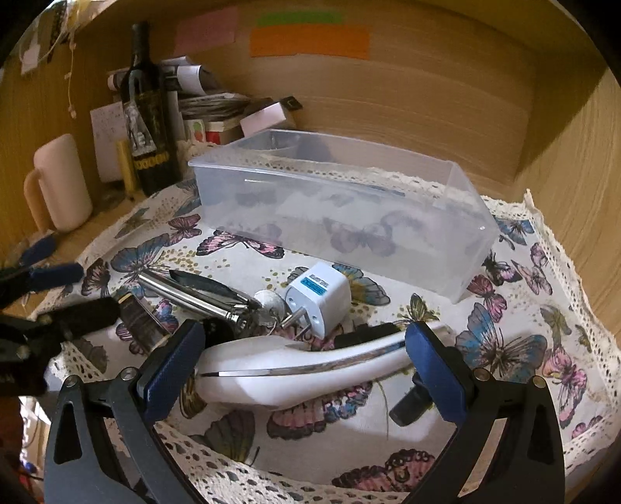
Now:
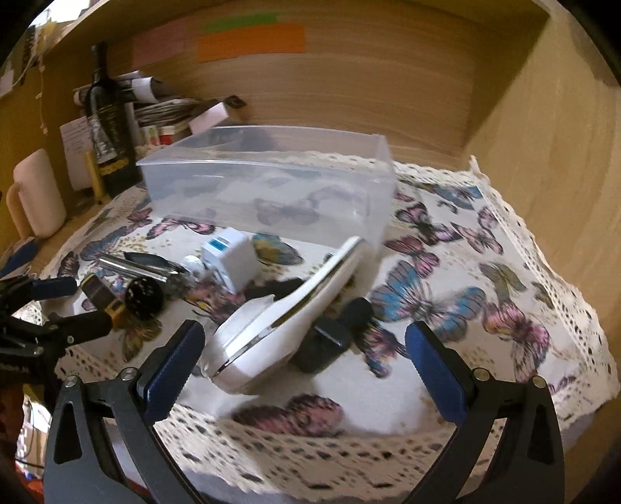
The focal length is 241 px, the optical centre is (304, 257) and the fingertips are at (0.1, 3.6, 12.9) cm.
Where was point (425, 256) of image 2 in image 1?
[495, 298]
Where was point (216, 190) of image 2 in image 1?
[276, 203]
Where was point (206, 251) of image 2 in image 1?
[293, 289]
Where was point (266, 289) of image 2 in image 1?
[357, 335]
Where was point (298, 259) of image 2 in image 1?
[385, 298]
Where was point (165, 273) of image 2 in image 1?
[229, 306]
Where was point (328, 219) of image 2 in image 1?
[406, 251]
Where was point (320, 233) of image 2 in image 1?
[400, 268]
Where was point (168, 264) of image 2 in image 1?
[233, 295]
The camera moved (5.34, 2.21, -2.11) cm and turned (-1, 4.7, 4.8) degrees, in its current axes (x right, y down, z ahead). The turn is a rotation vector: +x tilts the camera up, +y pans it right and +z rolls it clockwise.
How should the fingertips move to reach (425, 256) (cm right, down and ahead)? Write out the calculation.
In image 1: (495, 298)
Lens distortion: too large to triangulate
Depth ≈ 20.7 cm
Right of the camera ≈ 11.4 cm
Down from the camera ≈ -0.1 cm
From the fingertips = (right, down, depth) − fingertips = (11.4, -0.1, 20.7) − (0.1, 3.6, 12.9) = (11.3, -3.7, 7.8) cm
Is that point where the fingertips would close? no
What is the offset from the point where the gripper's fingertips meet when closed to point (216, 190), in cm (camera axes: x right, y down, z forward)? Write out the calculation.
In image 1: (276, 203)
Lens distortion: too large to triangulate
Depth ≈ 20.0 cm
Right of the camera ≈ -7.9 cm
Down from the camera ≈ -6.0 cm
From the fingertips = (right, down, depth) − fingertips = (-7.9, -6.0, 20.0) − (0.1, 3.6, 12.9) = (-8.0, -9.6, 7.1) cm
Is that point where the fingertips would close? no
